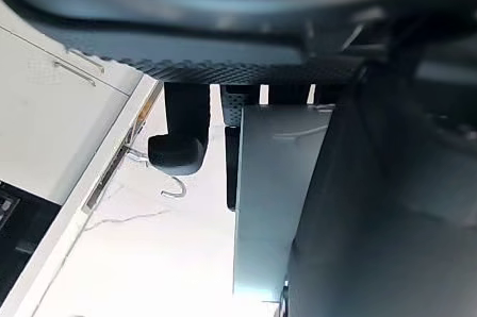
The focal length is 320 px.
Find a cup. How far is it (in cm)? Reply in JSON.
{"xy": [269, 201], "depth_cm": 10.8}
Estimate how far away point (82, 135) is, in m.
1.025
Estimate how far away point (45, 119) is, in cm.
99.1
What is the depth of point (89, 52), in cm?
6.4
